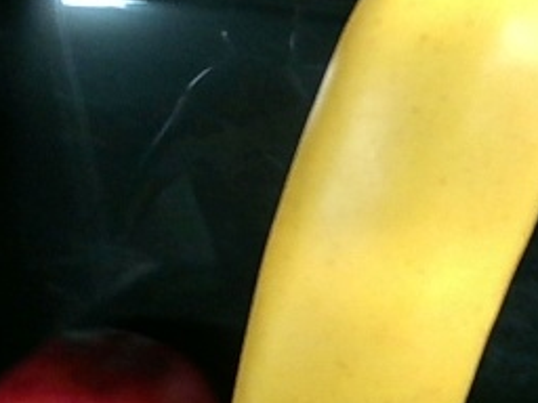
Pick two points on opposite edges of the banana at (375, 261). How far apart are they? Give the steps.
Physical size ≈ 3.3 cm
Opposite edges: (272, 229), (501, 301)
Apparent size = √((501 − 272)² + (301 − 229)²) = 240 px
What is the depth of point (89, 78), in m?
0.253
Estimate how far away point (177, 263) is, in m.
0.263
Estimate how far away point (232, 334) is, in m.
0.267
